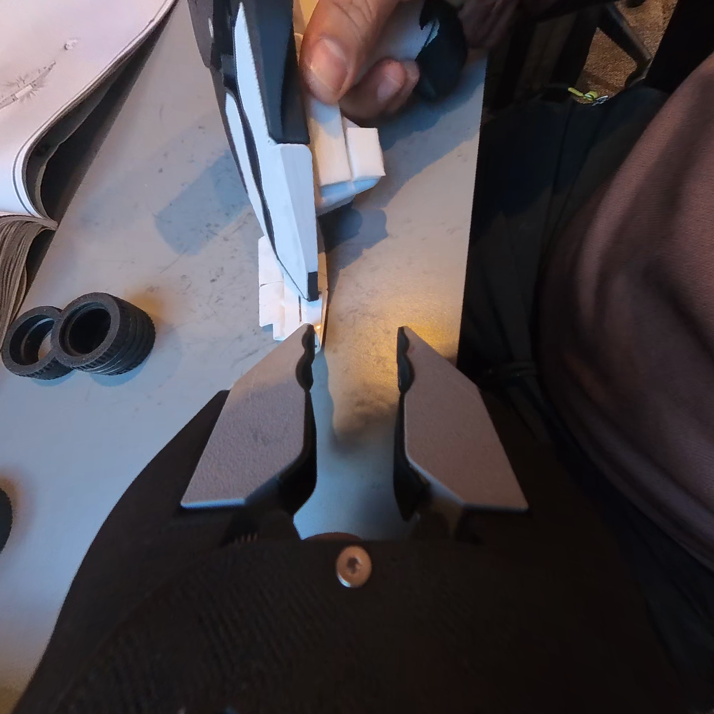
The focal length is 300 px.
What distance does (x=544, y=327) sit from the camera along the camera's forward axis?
0.226 metres

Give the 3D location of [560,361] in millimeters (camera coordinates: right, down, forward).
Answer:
(142, 3, 209)

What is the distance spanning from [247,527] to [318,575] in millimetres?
24

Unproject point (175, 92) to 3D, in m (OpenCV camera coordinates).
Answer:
(-0.138, -0.201, 0.228)

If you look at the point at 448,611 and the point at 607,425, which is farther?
the point at 607,425

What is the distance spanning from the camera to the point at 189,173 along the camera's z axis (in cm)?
20.5

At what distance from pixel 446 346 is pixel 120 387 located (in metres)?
0.183

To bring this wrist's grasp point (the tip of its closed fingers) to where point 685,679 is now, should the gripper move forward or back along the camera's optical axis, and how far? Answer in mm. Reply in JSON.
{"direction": "forward", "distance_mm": 29}

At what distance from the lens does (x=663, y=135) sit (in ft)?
0.519

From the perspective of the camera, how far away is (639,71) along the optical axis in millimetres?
873

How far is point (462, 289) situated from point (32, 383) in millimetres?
257

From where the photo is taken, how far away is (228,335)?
0.558 ft

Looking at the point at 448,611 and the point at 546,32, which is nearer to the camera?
the point at 448,611

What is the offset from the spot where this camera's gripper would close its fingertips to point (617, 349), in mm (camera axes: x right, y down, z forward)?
(141, 11, 9)

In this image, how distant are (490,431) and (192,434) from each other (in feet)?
0.257

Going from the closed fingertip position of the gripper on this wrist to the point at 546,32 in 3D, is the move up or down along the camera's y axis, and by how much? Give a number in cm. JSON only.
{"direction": "up", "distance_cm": 59.2}

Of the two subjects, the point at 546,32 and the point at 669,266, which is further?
the point at 546,32

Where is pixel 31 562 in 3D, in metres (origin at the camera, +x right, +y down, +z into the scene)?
(-0.166, 0.105, 0.153)

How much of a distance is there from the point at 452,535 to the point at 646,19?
5.664 ft

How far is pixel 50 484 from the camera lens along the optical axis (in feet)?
0.533

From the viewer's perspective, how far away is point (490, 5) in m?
0.149

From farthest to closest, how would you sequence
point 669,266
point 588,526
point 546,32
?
point 546,32
point 669,266
point 588,526

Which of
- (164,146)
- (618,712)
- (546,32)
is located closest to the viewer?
(618,712)

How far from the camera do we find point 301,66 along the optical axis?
114 millimetres

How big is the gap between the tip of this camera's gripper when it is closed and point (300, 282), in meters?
0.035

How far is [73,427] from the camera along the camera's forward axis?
169mm

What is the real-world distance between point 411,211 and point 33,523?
26.6 centimetres
